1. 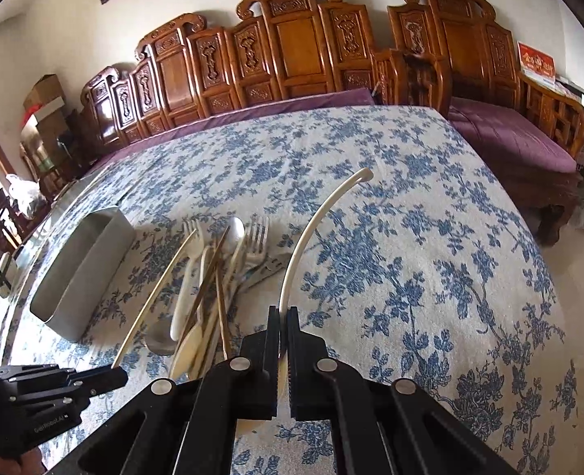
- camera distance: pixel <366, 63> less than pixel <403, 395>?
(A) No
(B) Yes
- (A)
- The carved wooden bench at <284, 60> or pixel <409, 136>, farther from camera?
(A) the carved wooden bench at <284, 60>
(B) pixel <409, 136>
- (A)
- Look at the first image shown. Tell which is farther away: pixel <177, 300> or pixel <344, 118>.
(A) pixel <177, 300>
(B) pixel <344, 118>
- (B)
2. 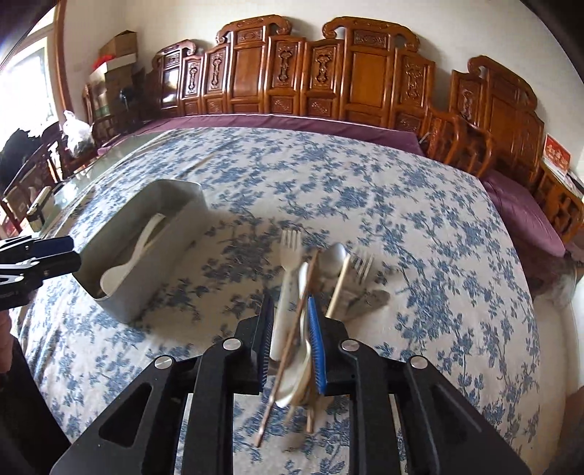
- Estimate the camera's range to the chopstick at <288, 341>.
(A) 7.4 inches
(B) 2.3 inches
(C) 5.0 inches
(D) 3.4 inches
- (A)
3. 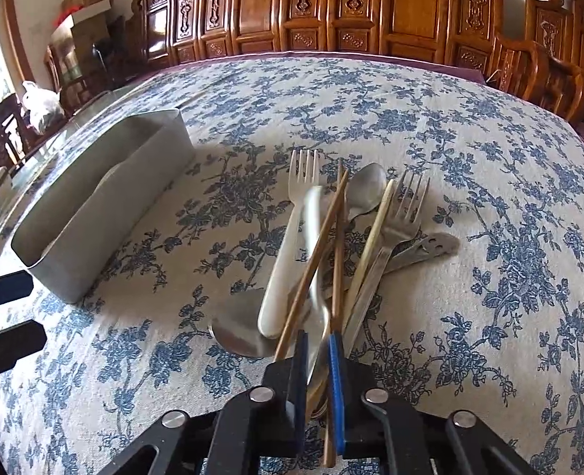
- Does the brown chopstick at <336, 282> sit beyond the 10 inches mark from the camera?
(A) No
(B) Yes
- (A)
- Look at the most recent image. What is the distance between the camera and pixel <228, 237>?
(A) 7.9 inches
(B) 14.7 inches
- (A)
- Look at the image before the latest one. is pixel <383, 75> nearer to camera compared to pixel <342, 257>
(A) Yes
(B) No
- (B)
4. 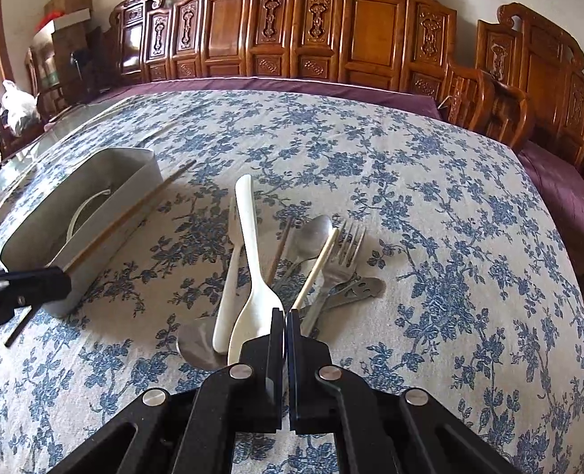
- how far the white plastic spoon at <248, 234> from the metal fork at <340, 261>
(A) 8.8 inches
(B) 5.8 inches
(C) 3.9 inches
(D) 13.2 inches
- (C)
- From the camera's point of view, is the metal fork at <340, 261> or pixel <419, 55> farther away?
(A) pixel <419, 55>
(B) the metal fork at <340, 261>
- (A)
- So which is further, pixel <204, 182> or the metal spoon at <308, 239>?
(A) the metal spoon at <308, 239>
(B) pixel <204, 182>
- (B)
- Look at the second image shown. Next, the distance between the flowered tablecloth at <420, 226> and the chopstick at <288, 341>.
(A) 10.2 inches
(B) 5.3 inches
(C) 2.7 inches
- (A)
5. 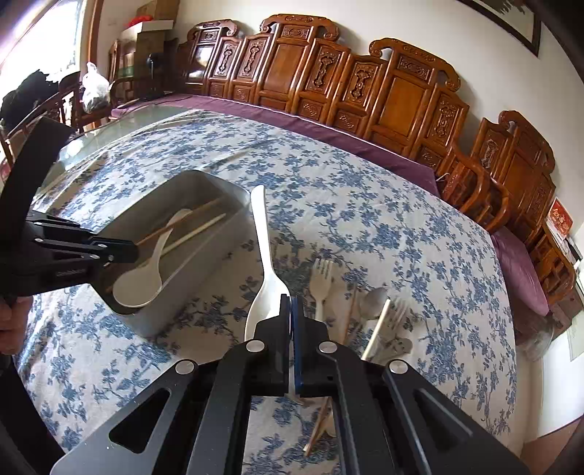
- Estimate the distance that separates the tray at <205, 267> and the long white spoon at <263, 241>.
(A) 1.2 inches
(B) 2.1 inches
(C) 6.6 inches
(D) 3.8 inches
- (D)
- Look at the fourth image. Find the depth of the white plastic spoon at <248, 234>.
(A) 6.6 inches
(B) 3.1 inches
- (A)
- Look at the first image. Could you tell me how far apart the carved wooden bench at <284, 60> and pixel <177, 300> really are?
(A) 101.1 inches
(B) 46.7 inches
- (B)
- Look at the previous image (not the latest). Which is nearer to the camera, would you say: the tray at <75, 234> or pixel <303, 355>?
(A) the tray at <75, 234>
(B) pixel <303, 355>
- (B)
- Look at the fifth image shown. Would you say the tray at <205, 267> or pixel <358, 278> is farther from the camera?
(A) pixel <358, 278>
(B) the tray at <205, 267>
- (A)
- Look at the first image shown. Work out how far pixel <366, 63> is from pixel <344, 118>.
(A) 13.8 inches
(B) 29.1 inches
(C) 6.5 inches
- (B)
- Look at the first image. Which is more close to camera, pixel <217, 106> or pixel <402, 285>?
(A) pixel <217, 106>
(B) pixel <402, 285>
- (B)
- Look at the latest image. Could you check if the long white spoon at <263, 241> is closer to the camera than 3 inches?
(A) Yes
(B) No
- (B)
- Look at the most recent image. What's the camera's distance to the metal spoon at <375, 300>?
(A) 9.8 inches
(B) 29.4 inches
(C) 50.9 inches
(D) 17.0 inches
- (A)
